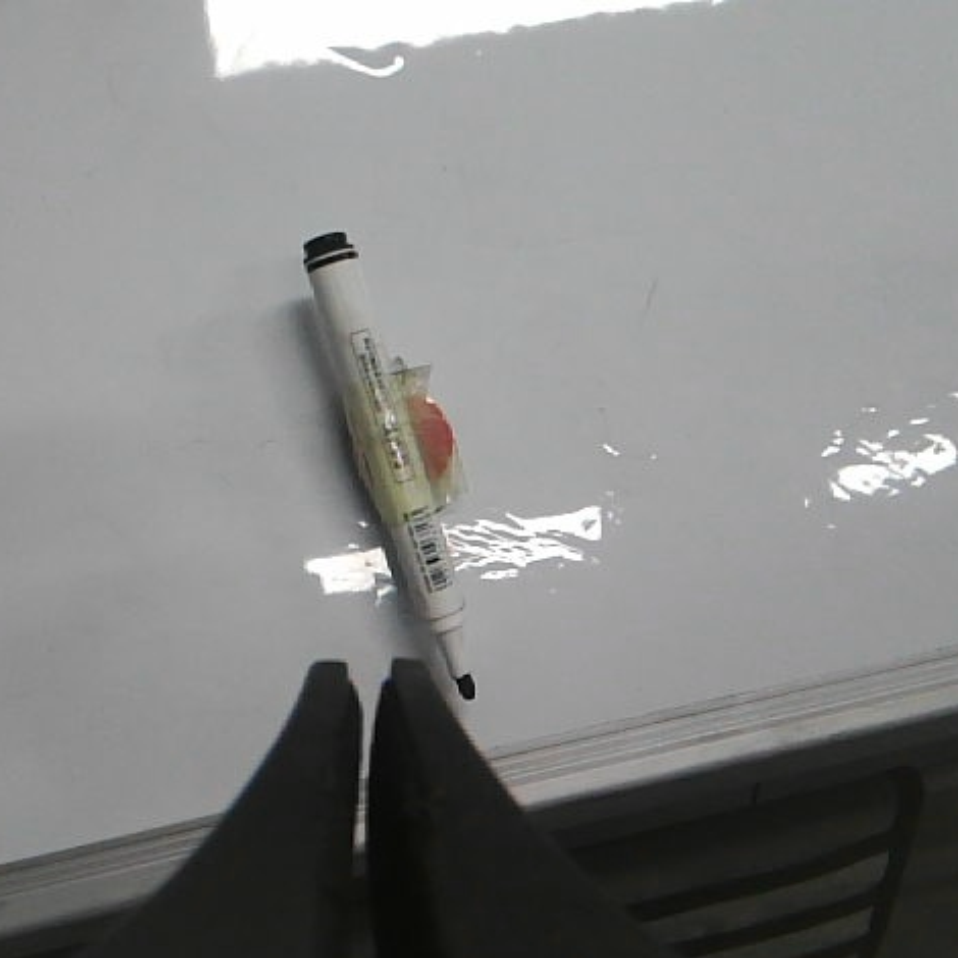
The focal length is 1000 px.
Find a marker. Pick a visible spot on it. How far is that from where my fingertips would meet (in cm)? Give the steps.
Where the fingertips would meet: at (362, 734), depth ≈ 11.6 cm
Marker: at (390, 459), depth ≈ 28.1 cm
Ahead = object depth - fingertip depth = 28.1 - 11.6 = 16.5 cm
Right of the fingertips ≈ 0.7 cm
Down from the fingertips ≈ -3.0 cm
Distance = √(ahead² + right² + down²) = √(16.5² + 0.7² + (-3.0)²) = 16.8 cm
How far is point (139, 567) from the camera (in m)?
0.294
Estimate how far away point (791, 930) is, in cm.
45.3
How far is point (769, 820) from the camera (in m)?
0.410
